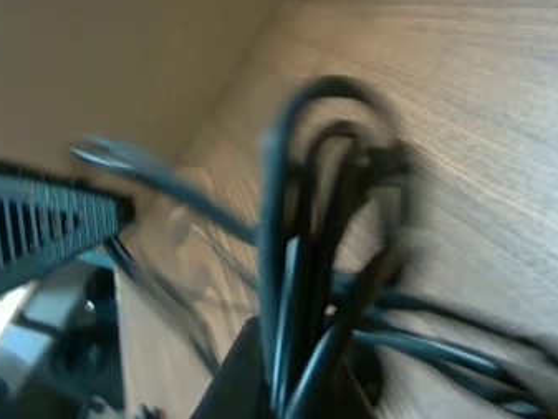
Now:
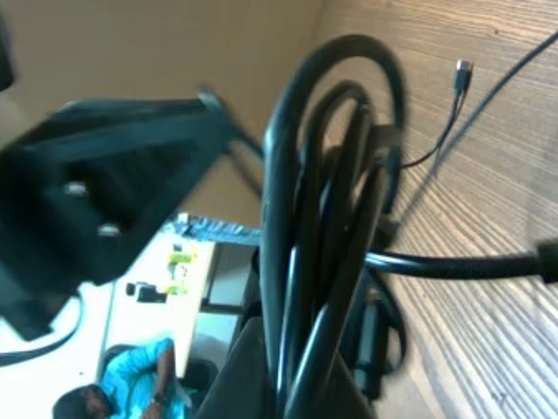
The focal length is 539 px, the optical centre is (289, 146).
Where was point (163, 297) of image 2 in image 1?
out of view
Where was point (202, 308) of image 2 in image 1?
[15, 321]
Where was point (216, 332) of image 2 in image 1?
[19, 349]
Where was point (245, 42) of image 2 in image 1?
[159, 68]
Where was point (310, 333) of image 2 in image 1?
on the gripper
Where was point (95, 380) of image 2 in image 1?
out of view
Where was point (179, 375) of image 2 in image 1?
out of view
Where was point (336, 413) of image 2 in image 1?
on the gripper
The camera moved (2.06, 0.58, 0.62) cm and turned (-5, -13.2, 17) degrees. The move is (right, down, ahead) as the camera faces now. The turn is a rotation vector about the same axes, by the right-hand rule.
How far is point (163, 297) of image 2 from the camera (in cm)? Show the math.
Same point in image 1: out of view, so can't triangulate
Depth by eye ≈ 251.4 cm
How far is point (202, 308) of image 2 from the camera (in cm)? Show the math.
Same point in image 1: (15, 321)
Lens distortion: small
Corrected for the turn = (15, 321) rotated by (5, 13.2, -17) degrees = (209, 308)
Shift in x = 209 - 202 = 7 px, too small to triangulate
Depth by eye ≈ 244.5 cm
